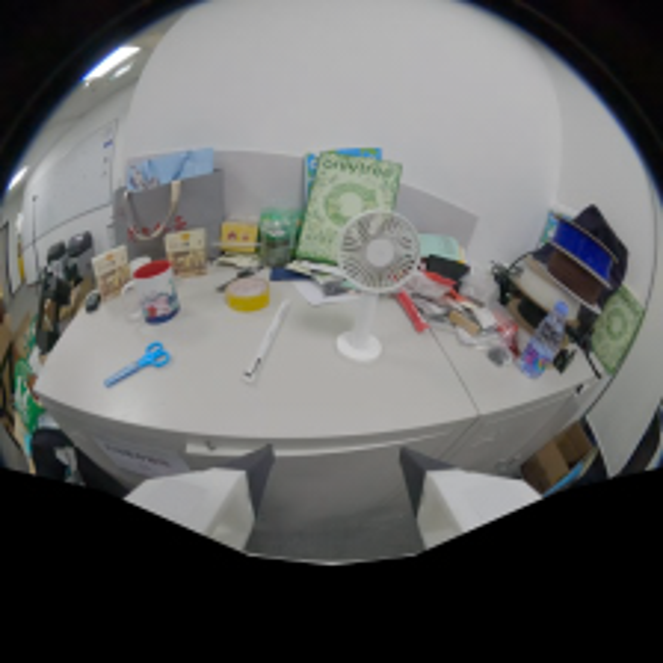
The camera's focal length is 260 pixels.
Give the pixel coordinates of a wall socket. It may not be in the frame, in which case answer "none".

none

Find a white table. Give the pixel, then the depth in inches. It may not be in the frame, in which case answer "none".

x=223, y=401, 11.5 inches

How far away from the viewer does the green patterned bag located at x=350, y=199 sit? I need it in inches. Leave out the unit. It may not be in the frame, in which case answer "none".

21.7

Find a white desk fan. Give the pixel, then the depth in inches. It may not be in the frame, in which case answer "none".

x=374, y=267, 12.3 inches

